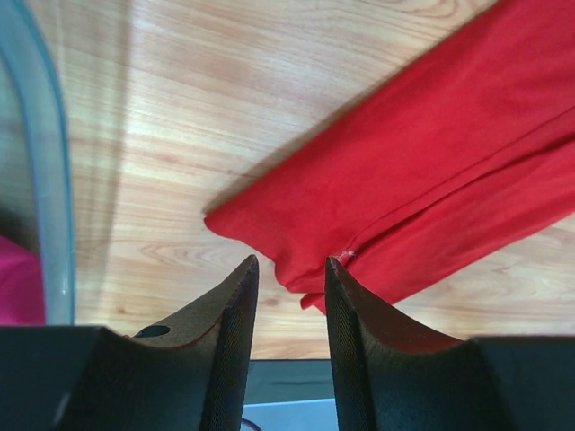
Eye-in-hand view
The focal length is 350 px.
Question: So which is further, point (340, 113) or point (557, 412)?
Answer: point (340, 113)

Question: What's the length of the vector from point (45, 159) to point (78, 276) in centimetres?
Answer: 10.3 centimetres

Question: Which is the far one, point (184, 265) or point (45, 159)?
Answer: point (184, 265)

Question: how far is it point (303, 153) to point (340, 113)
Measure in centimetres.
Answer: 3.4 centimetres

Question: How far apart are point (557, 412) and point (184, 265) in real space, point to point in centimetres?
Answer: 26.9 centimetres

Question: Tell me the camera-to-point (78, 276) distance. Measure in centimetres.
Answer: 25.8 centimetres

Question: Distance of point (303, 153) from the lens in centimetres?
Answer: 22.6 centimetres

